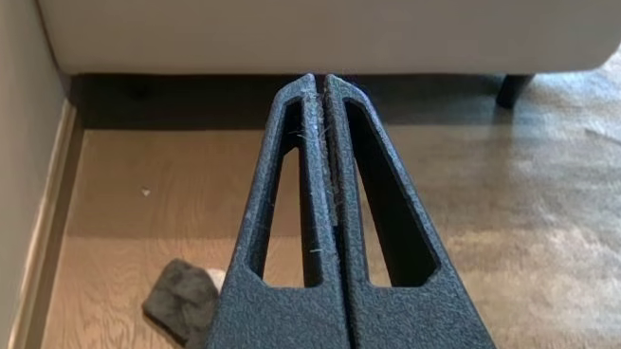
How far from the camera would you say the spot at pixel (x=76, y=43) is? In cm, please. Reply in plain English.
83.6 cm or so.
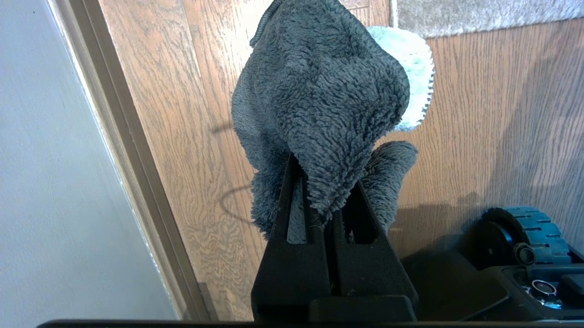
How far from the camera would you say the spot at pixel (x=513, y=281) is? In cm, please. Reply in plain English.
34.9 cm or so.
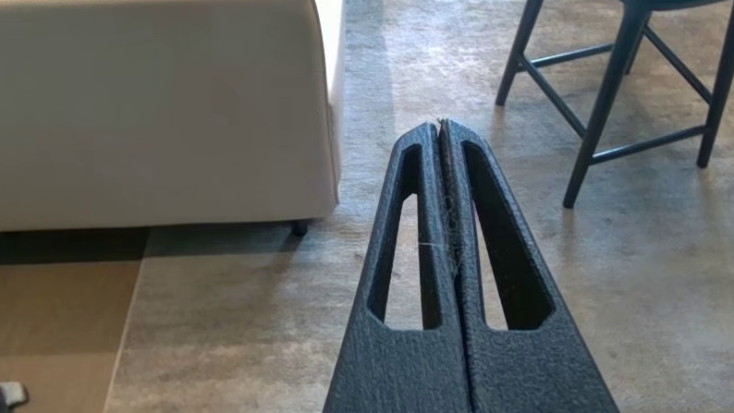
How far from the camera would you say the spot at pixel (x=318, y=286) is? In cm, please. Reply in plain English.
126.9 cm or so.
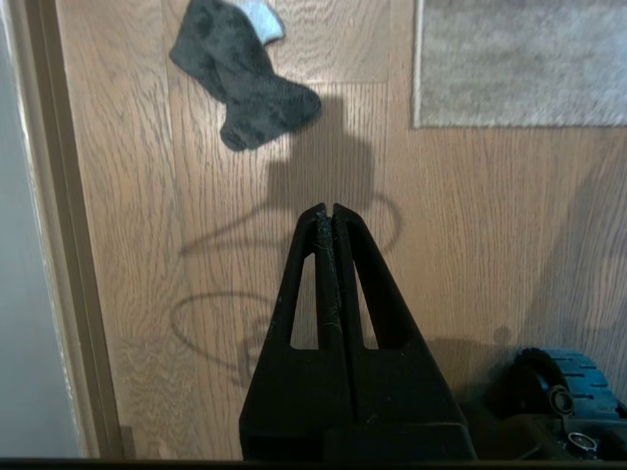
How far from the camera would you say the spot at pixel (x=17, y=294) is? In cm, please. Reply in plain English.
41.4 cm or so.
